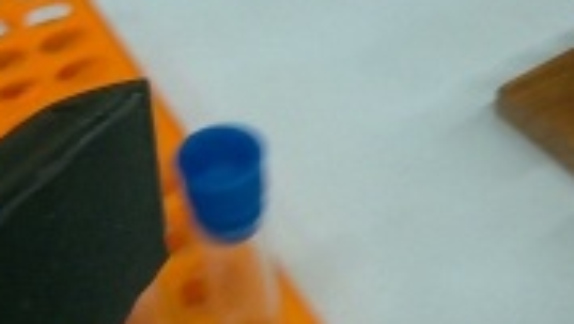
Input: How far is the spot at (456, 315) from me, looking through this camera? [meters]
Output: 0.234 m
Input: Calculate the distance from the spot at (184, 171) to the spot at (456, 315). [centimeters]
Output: 13.7 cm
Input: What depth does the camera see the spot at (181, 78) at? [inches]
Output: 13.3 in
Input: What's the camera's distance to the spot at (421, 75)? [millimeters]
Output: 323 mm
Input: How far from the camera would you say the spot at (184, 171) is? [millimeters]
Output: 132 mm
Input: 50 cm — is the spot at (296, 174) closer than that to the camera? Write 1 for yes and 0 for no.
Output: 1
